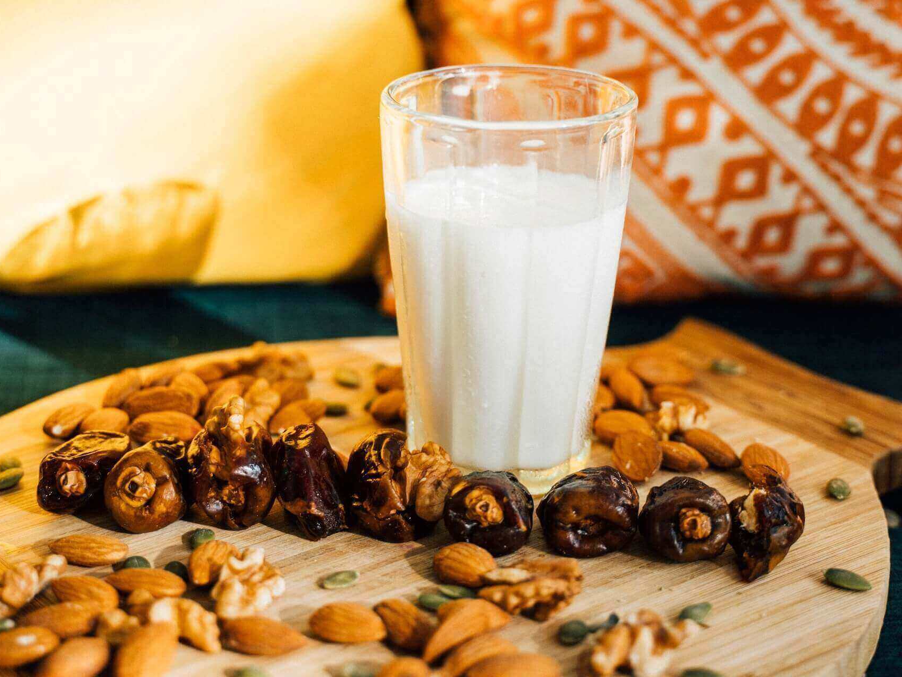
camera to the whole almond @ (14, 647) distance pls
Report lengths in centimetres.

39.9

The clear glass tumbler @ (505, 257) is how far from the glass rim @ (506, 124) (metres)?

0.040

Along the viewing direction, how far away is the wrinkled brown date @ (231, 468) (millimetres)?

447

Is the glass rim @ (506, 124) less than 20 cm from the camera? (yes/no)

no

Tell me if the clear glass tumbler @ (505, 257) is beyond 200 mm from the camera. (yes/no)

yes

